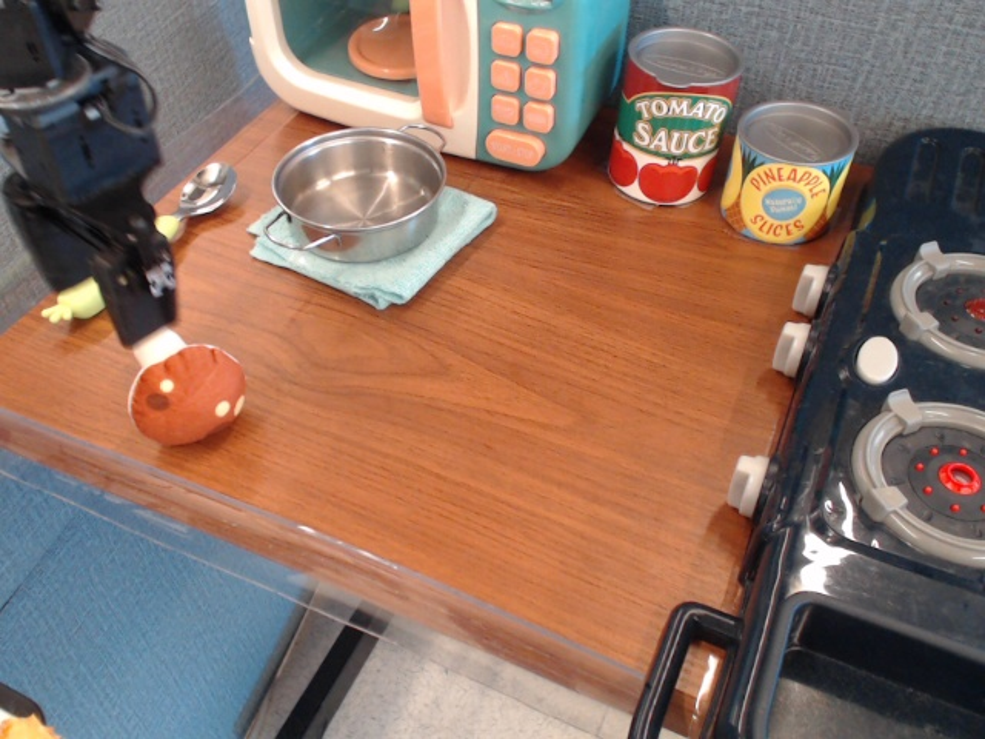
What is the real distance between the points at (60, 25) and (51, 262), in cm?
12.0
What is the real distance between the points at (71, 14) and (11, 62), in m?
0.026
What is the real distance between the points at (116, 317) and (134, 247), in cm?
3.8
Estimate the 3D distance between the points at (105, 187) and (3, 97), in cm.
5.0
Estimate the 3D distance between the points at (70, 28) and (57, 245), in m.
0.115
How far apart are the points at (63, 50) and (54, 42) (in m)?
0.009
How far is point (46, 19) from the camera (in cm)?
32.3
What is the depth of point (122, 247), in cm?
35.7
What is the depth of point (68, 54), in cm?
34.2
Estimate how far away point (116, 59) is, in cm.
34.9
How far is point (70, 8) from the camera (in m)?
0.324
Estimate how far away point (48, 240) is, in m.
0.406
